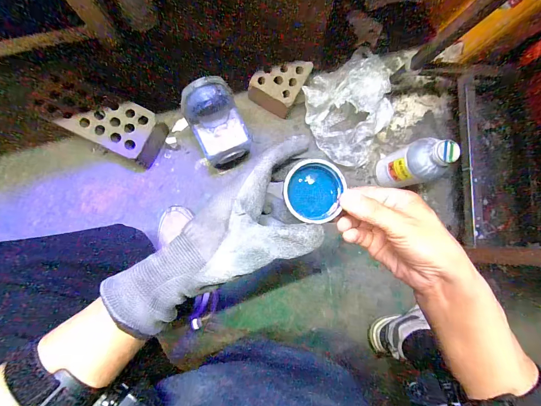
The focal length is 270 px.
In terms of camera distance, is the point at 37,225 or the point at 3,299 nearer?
the point at 3,299

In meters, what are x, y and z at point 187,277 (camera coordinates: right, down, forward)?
(-0.063, 0.057, 0.213)

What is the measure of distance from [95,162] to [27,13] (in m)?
0.279

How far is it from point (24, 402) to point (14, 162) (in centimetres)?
63.6

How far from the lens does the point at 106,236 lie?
42.3 cm

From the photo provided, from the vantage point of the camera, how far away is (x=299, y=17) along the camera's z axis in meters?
0.702

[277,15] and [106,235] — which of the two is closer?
[106,235]

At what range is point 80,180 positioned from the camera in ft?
2.093

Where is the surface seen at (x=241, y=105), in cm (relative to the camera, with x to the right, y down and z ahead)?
(-6.7, -23.8, 67.4)

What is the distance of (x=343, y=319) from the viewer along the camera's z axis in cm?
65.6

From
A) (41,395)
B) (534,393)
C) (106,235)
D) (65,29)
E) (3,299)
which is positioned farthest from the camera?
(65,29)

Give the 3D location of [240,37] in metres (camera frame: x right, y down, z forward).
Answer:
(-0.077, -0.430, 0.719)

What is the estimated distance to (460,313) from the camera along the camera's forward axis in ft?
0.723

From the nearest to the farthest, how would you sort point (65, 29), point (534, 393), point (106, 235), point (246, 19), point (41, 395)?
point (41, 395), point (534, 393), point (106, 235), point (65, 29), point (246, 19)

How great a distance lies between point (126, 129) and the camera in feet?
1.871

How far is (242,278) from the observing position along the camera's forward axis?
0.648m

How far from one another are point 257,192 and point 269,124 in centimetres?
50.4

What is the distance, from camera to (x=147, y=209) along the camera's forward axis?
636 millimetres

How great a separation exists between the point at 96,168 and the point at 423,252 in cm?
67.9

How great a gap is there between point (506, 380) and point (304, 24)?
0.791 metres

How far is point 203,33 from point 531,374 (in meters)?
0.822

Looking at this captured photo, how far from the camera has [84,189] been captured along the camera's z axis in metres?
0.635
